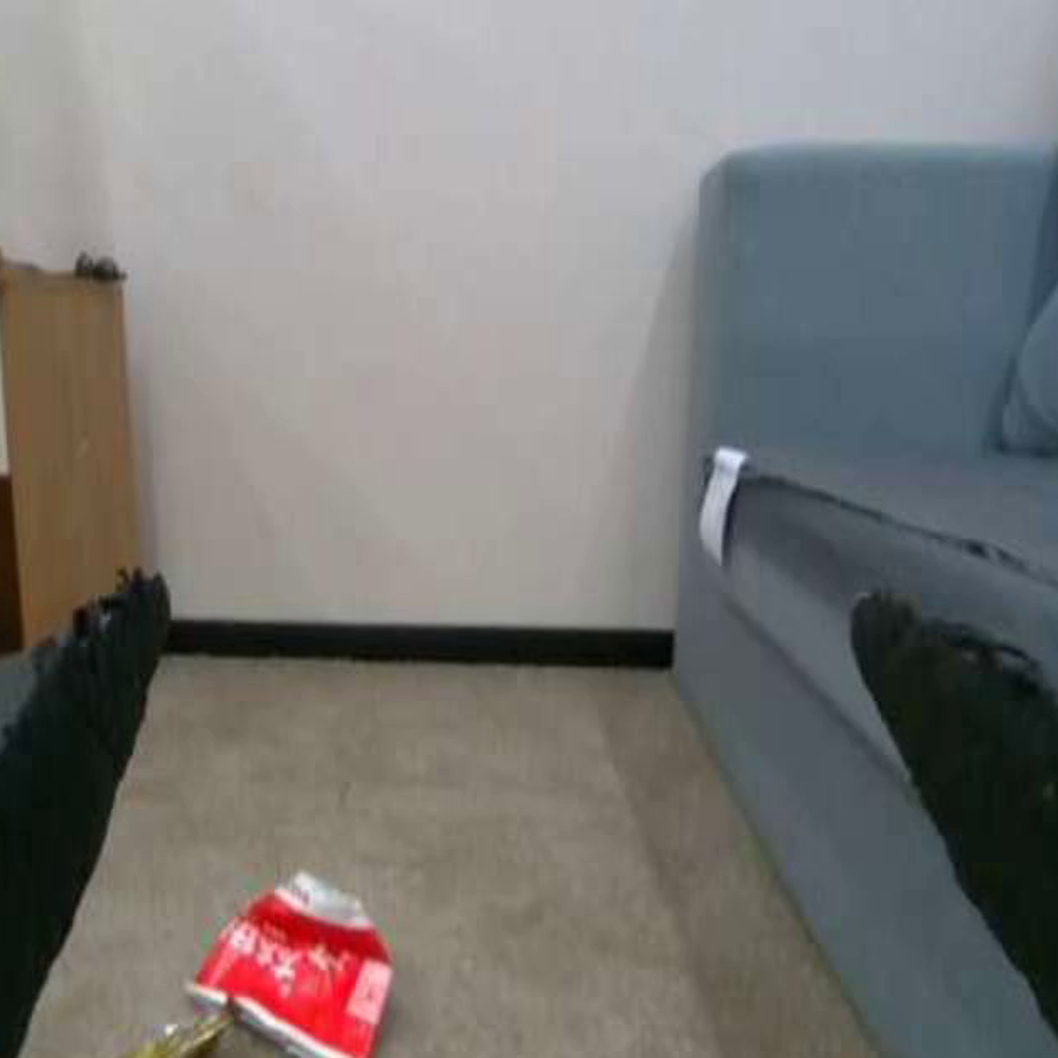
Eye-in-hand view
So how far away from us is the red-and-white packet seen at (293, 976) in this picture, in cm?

63.7cm

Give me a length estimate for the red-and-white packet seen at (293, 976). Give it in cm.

14.9cm

